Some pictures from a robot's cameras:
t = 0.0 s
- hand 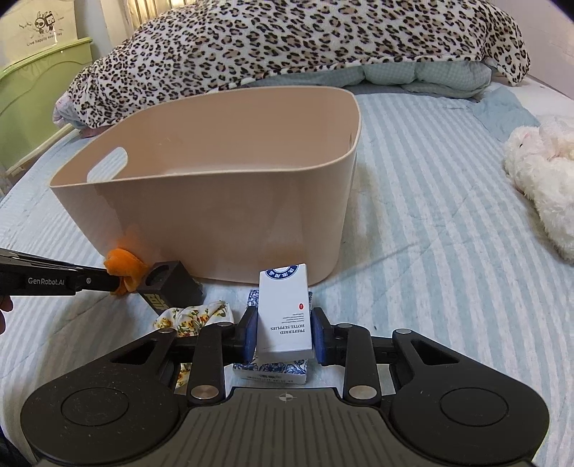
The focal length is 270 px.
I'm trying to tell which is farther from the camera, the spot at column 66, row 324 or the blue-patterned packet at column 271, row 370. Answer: The spot at column 66, row 324 is more distant.
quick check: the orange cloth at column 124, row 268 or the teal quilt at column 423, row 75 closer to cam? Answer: The orange cloth is nearer.
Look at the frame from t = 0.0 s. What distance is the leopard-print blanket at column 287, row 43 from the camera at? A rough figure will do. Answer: 487 millimetres.
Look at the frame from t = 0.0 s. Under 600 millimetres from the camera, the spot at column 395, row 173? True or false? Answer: true
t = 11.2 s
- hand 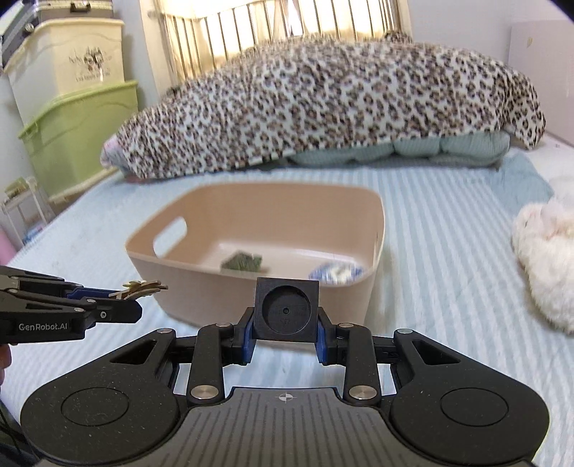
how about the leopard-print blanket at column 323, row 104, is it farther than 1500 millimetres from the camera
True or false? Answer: false
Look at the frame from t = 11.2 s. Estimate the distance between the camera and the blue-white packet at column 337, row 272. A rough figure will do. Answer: Estimated at 339 millimetres.
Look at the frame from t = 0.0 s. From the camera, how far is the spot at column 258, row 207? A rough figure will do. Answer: Somewhere near 151 millimetres.
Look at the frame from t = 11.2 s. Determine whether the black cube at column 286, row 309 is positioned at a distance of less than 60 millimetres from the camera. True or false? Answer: false
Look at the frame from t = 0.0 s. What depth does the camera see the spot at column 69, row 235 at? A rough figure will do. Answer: I'd say 313 millimetres.
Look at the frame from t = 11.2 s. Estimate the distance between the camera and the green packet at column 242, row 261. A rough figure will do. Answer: The camera is 387 millimetres from the green packet at column 242, row 261.
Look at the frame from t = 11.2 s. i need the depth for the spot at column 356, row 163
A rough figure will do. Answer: About 721 millimetres.
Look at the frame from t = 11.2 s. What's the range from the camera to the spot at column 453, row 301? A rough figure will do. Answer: 289 millimetres or so.
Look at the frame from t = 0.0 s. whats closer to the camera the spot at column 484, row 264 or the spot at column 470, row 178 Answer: The spot at column 484, row 264 is closest.
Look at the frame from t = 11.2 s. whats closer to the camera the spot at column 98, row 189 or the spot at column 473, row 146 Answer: The spot at column 473, row 146 is nearer.
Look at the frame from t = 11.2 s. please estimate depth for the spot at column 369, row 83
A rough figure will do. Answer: 555 millimetres.
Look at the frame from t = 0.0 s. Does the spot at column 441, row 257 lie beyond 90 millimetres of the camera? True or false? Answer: true
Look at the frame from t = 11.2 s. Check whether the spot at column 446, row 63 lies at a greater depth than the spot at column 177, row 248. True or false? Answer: true
